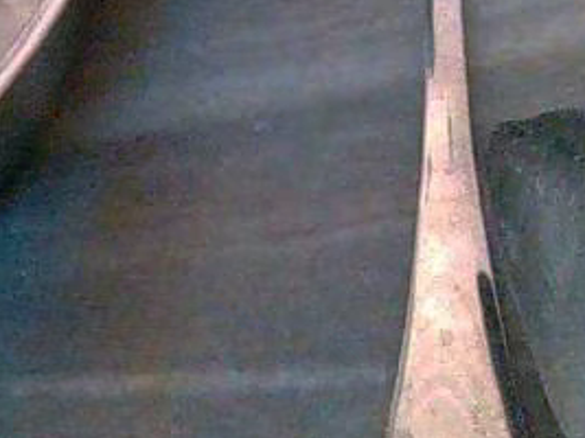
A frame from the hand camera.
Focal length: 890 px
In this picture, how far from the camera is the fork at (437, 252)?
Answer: About 0.113 meters
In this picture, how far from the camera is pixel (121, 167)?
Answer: About 0.142 meters
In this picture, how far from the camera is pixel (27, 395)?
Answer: About 0.123 meters
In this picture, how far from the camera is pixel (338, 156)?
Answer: About 0.129 meters
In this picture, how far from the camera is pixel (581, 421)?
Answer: About 0.088 meters
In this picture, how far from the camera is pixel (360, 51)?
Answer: About 0.139 meters
